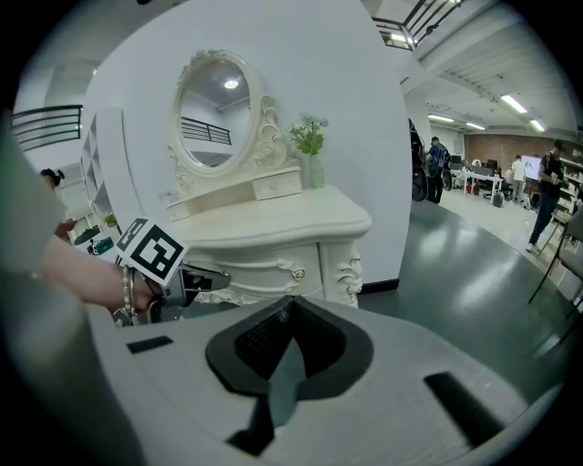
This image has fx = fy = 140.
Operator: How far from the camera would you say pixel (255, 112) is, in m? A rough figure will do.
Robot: ~0.45 meters
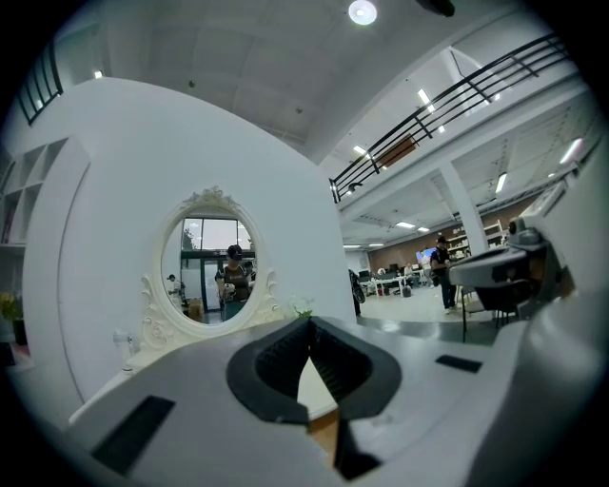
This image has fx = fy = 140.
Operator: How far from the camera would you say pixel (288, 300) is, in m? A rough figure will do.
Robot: ~0.71 meters
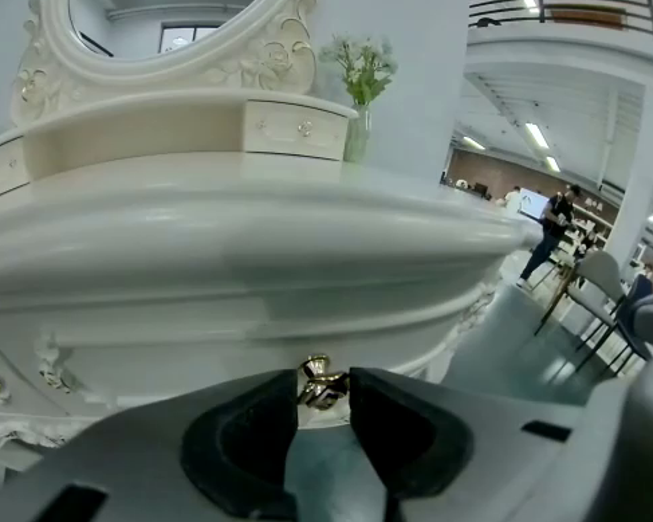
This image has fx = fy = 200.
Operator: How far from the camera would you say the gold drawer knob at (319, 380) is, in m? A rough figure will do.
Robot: ~0.10 meters
